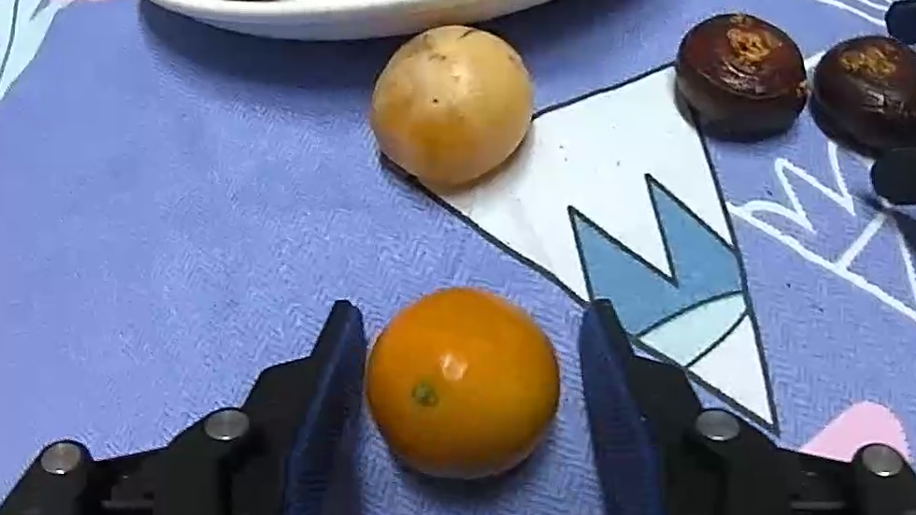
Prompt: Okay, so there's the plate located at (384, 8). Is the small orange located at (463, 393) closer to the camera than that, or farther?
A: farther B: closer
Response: B

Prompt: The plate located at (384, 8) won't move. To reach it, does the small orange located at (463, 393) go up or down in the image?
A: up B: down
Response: A

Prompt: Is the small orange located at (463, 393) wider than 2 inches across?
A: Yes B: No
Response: B

